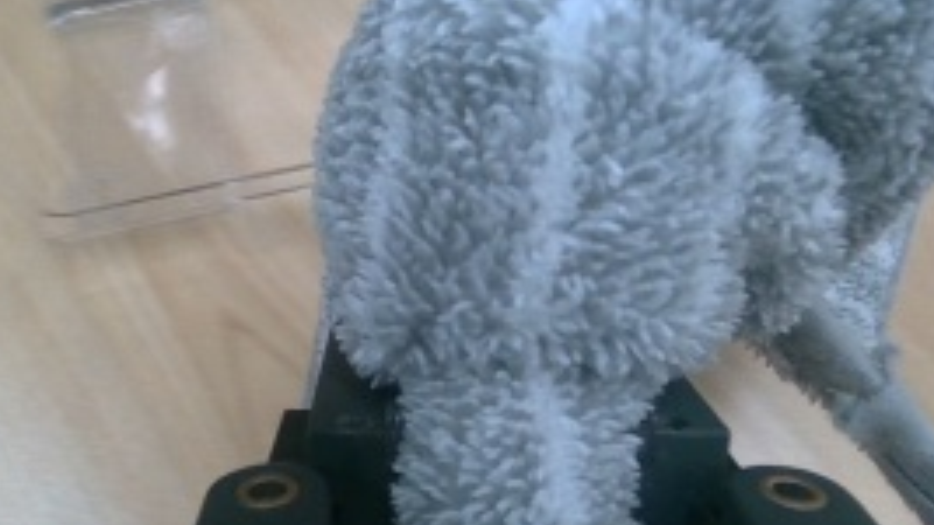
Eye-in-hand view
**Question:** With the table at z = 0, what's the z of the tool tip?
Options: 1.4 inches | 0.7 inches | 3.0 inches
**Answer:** 3.0 inches

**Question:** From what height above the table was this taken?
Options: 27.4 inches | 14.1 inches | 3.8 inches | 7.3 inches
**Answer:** 7.3 inches

